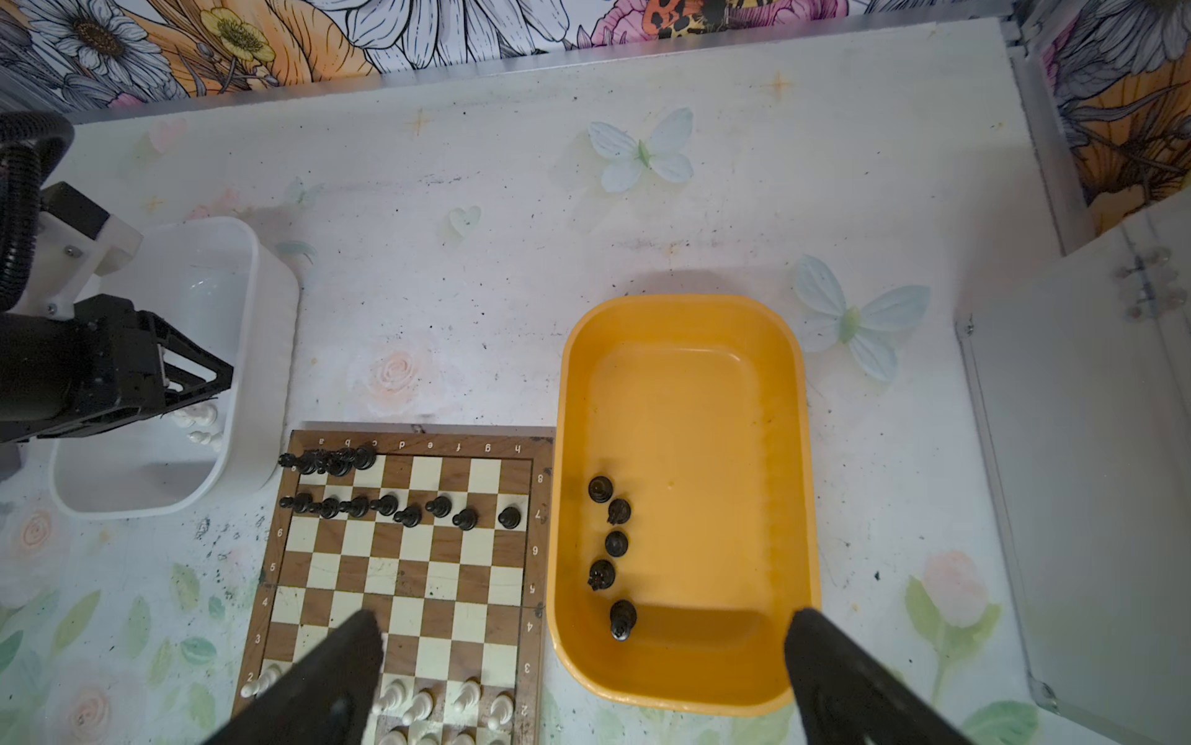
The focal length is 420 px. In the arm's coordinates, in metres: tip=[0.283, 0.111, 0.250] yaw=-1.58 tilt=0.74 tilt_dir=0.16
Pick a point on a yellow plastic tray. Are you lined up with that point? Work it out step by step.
Yellow plastic tray: at (684, 381)
Where the gripper would land if lowered vertically: (625, 546)
Error right in the picture: about 0.052 m
Error up in the picture: about 0.120 m
Picture right, in the arm's axes = (cos(yaw), sin(yaw)) = (cos(-1.58), sin(-1.58)) = (-0.009, -1.000)
Picture up, in the arm's axes = (-sin(yaw), cos(yaw)) = (1.000, -0.009)
Move = error right * picture right + error up * picture up = 0.052 * (-0.009, -1.000) + 0.120 * (1.000, -0.009) = (0.120, -0.053) m
Goal = tip + move = (0.283, 0.111) + (0.120, -0.053) = (0.403, 0.058) m
Distance to move = sqrt(0.120^2 + (-0.053)^2) = 0.131 m
Lined up (within 0.02 m)? 0.131 >= 0.02, so no
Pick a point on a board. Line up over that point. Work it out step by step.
Board: at (453, 588)
Where the gripper would land if lowered vertically: (625, 546)
Error right in the picture: about -0.132 m
Error up in the picture: about -0.029 m
Picture right, in the arm's axes = (cos(yaw), sin(yaw)) = (cos(-1.58), sin(-1.58)) = (-0.009, -1.000)
Picture up, in the arm's axes = (-sin(yaw), cos(yaw)) = (1.000, -0.009)
Move = error right * picture right + error up * picture up = -0.132 * (-0.009, -1.000) + (-0.029) * (1.000, -0.009) = (-0.028, 0.132) m
Goal = tip + move = (0.283, 0.111) + (-0.028, 0.132) = (0.255, 0.243) m
Distance to move = sqrt((-0.028)^2 + 0.132^2) = 0.135 m
Lined up to begin with (within 0.02 m)? 0.135 >= 0.02, so no
